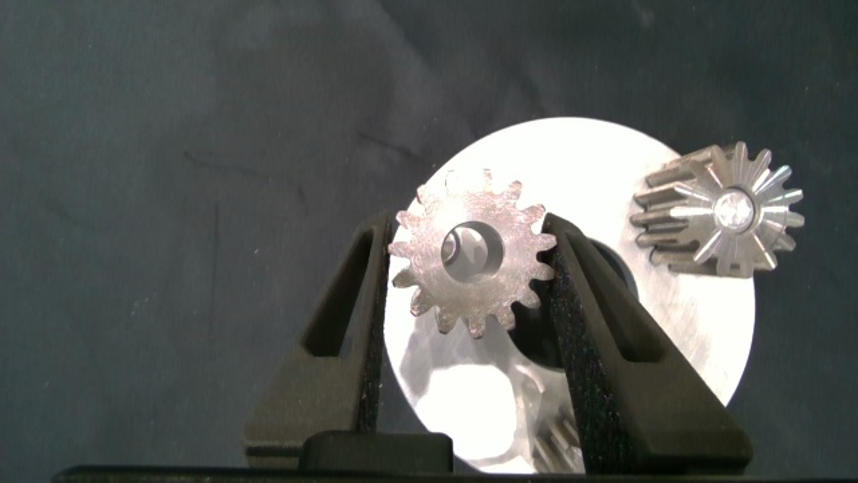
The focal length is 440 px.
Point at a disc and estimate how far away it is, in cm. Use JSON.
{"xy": [484, 396], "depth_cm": 15.6}
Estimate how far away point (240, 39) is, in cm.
16.5
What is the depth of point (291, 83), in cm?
16.5
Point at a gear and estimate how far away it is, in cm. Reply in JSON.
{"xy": [472, 215], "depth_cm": 10.6}
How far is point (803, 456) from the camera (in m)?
0.166
